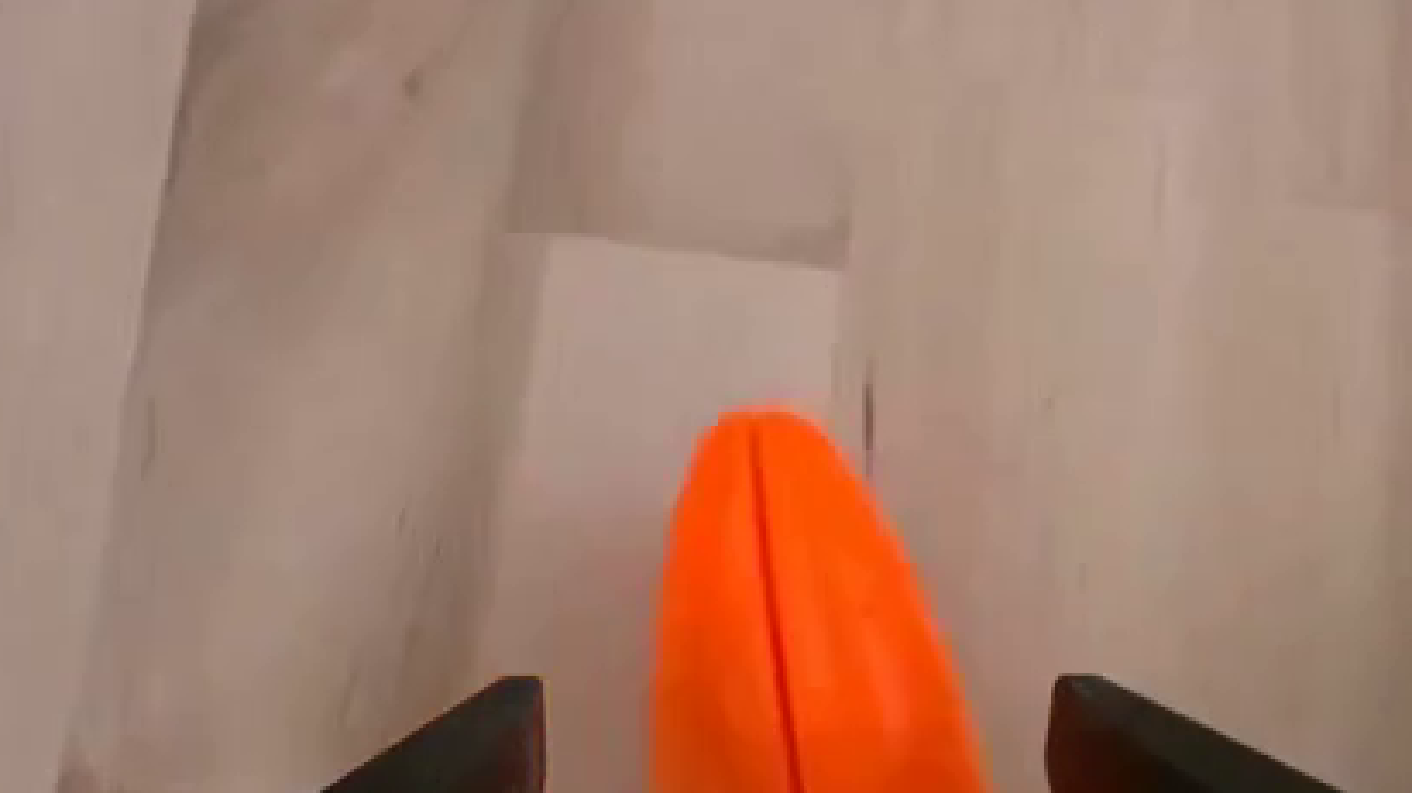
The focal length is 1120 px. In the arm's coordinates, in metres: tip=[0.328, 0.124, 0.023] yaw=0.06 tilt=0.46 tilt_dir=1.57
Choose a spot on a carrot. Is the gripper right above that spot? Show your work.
Carrot: pixel (829, 760)
Spot straight below the gripper: (809, 716)
Offset right in the picture ~ 0.002 m
Offset up in the picture ~ -0.004 m
Picture right, in the arm's axes = (cos(yaw), sin(yaw)) = (cos(0.06), sin(0.06)) = (0.998, 0.060)
Picture up, in the arm's axes = (-sin(yaw), cos(yaw)) = (-0.060, 0.998)
Move = offset right * picture right + offset up * picture up = 0.002 * (0.998, 0.060) + (-0.004) * (-0.060, 0.998) = (0.002, -0.004) m
New position = tip + move = (0.328, 0.124) + (0.002, -0.004) = (0.330, 0.120) m
Distance to move = sqrt(0.002**2 + (-0.004)**2) = 0.004 m
Lined up (within 0.02 m)? 0.004 < 0.02, so yes
